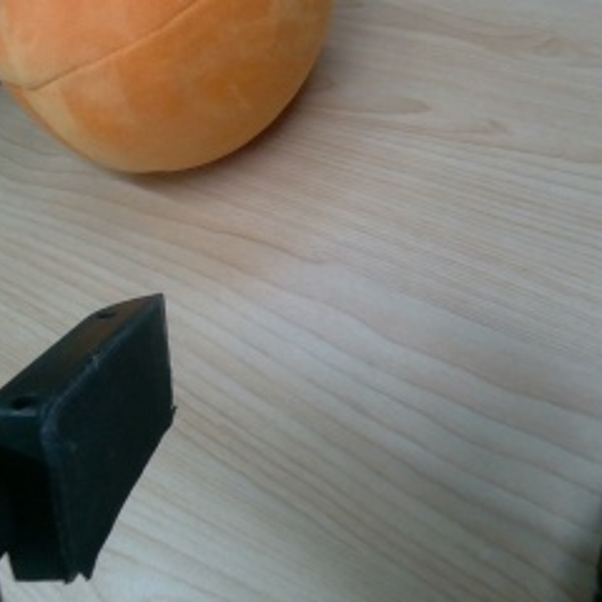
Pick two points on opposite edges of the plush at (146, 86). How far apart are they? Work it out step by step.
Physical size ≈ 11.1 cm
Edges: (6, 86), (302, 86)
Apparent size = 302 - 6 = 296 px
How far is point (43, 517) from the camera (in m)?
0.07
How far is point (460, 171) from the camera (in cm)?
23.0
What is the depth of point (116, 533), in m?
0.18
